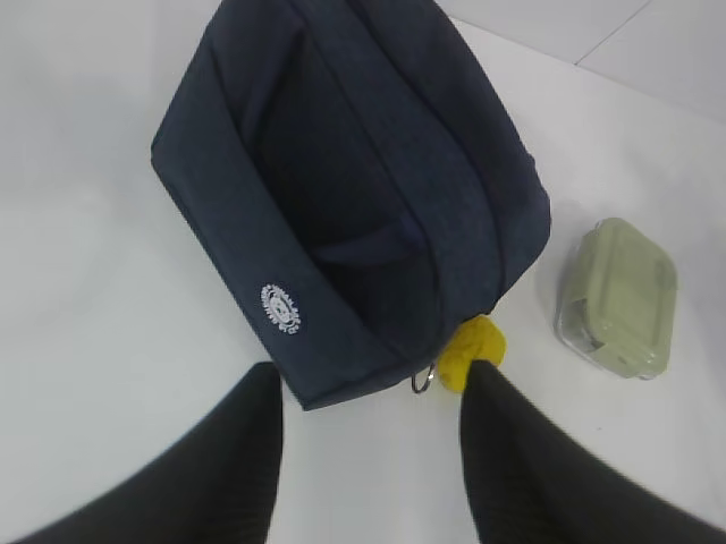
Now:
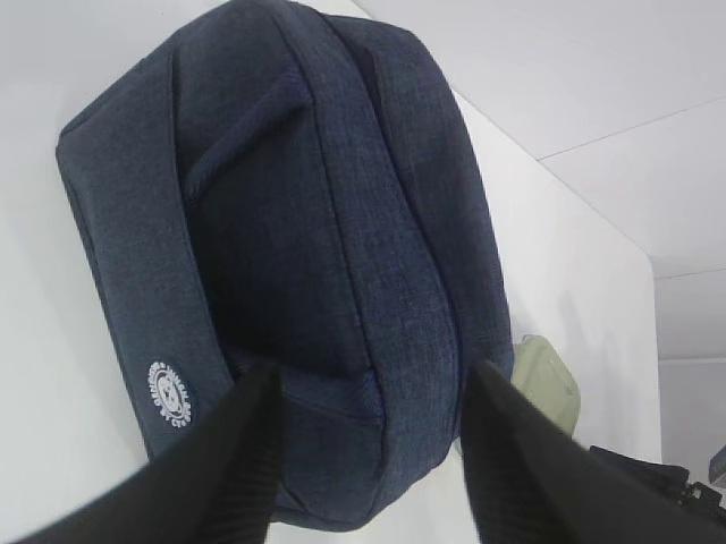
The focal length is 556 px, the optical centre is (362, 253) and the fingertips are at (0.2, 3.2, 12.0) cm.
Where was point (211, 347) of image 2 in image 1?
[297, 250]
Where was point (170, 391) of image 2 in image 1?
[280, 306]
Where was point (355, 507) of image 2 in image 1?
[431, 329]
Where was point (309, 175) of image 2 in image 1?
[322, 82]
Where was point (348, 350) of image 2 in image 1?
[386, 200]
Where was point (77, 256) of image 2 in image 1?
[188, 239]
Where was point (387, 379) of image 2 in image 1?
[422, 213]
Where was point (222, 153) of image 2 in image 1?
[261, 98]
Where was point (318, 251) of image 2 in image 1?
[345, 137]
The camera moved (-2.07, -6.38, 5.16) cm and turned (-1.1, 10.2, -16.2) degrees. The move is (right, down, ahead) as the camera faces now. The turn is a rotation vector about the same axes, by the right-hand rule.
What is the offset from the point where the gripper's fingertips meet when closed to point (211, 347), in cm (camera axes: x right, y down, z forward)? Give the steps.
Same point in image 1: (297, 250)
Lens distortion: small
Corrected for the turn = (297, 250) rotated by (1.1, -10.2, 16.2) degrees = (200, 206)
Parallax in y = 206 − 347 = -141 px
Pixels from centre = 206 − 253 = -47 px
Depth = (focal length × move down − pixels from centre × move ahead) / parallax = (556 × (-6.38) − (-47) × 5.16) / (-141) = (-3547.28 − (-242.52)) / (-141) = -3304.76 / (-141) = 23.4 cm
Right of the camera = (x − centre x) × depth / focal length = (211 − 362) × 23.4 / 556 = -6.4 cm
Down from the camera = (y − centre y) × depth / focal length = (347 − 253) × 23.4 / 556 = 4.0 cm
From the fingertips = (right, down, depth) − fingertips = (-6.4, 4.0, 23.4) − (0.2, 3.2, 12.0) = (-6.6, 0.8, 11.4) cm
Would closing now pinch that exact spot? no
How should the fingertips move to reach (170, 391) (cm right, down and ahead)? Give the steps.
Same point in image 1: (280, 306)
Lens distortion: small
Corrected for the turn = (280, 306) rotated by (1.1, -10.2, 16.2) degrees = (166, 257)
Parallax in y = 257 − 391 = -134 px
Pixels from centre = 257 − 253 = 4 px
Depth = (focal length × move down − pixels from centre × move ahead) / parallax = (556 × (-6.38) − 4 × 5.16) / (-134) = (-3547.28 − 20.64) / (-134) = -3567.92 / (-134) = 26.6 cm
Right of the camera = (x − centre x) × depth / focal length = (170 − 362) × 26.6 / 556 = -9.2 cm
Down from the camera = (y − centre y) × depth / focal length = (391 − 253) × 26.6 / 556 = 6.6 cm
From the fingertips = (right, down, depth) − fingertips = (-9.2, 6.6, 26.6) − (0.2, 3.2, 12.0) = (-9.4, 3.4, 14.6) cm
Would closing now pinch that exact spot? no
